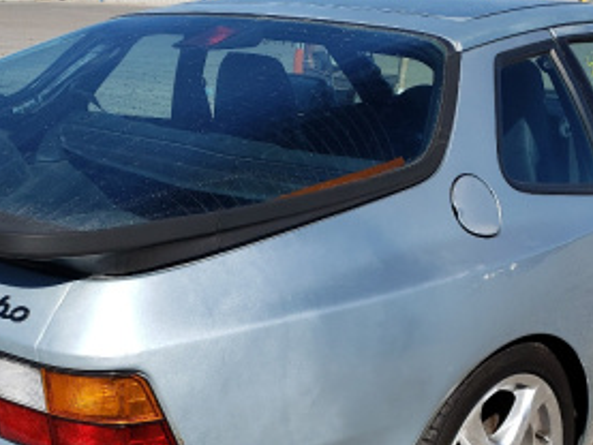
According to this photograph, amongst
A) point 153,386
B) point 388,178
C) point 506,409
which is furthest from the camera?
point 506,409

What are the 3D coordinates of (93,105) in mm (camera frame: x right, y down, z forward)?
(-552, -313, 2888)

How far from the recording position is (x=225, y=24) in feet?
10.0

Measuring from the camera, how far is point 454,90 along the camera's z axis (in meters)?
2.59

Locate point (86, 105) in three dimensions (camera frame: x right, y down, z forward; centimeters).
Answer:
(-57, -31, 289)

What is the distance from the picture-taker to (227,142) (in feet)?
8.25

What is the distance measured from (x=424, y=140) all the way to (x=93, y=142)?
2.64ft

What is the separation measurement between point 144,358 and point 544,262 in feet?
3.69

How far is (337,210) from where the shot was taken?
218 centimetres

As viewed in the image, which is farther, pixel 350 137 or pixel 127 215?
pixel 350 137

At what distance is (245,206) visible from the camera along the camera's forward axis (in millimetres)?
2108

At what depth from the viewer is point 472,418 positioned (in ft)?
8.16

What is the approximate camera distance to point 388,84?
104 inches

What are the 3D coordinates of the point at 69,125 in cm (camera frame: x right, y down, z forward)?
(-58, -25, 273)

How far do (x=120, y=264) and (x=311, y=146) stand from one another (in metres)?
0.74

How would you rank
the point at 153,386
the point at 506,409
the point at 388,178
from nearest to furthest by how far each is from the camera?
1. the point at 153,386
2. the point at 388,178
3. the point at 506,409

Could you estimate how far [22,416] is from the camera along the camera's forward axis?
1.99m

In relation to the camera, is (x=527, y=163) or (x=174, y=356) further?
(x=527, y=163)

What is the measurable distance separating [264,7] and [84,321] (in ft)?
4.99

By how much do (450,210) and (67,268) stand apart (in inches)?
35.7

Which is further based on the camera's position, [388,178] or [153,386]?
[388,178]

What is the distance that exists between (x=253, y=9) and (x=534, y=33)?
797 mm

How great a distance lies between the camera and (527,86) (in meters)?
2.83
